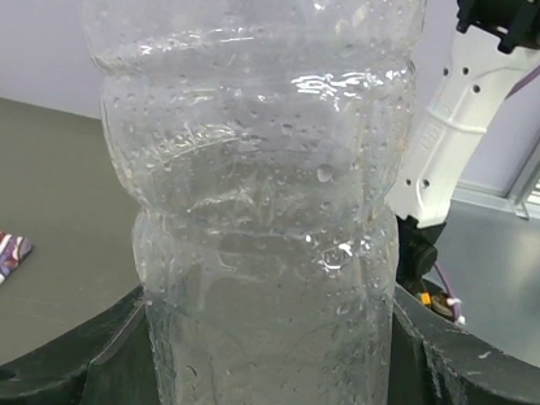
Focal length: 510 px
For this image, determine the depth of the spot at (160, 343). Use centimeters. It's 11.3 centimeters away.
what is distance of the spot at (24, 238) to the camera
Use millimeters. About 615 millimeters.
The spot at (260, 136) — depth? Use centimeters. Depth: 9.3 centimeters.
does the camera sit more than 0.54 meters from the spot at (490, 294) Yep
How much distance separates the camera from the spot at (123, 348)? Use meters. Looks like 0.093 meters.
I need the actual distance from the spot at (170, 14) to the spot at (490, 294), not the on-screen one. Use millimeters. roughly 694 millimeters
